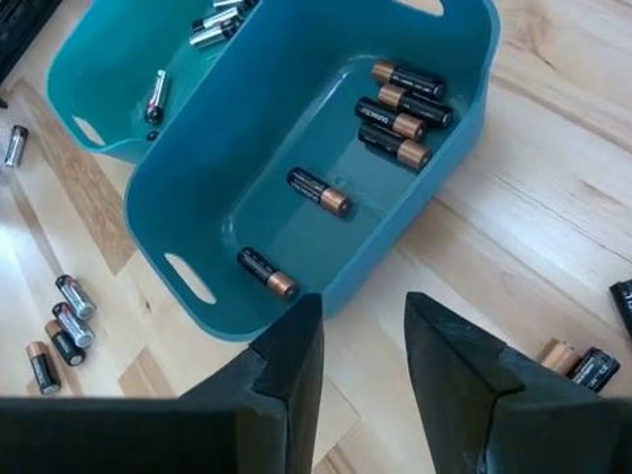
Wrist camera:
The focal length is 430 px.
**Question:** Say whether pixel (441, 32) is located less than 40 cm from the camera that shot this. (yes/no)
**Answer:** Yes

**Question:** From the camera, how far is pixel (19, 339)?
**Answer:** 40.4 cm

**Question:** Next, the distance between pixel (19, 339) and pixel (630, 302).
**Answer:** 47.9 cm

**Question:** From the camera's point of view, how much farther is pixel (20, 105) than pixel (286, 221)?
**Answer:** 25.1 cm

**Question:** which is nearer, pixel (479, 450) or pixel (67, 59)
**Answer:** Pixel (479, 450)

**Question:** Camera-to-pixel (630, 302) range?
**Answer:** 18.7 cm

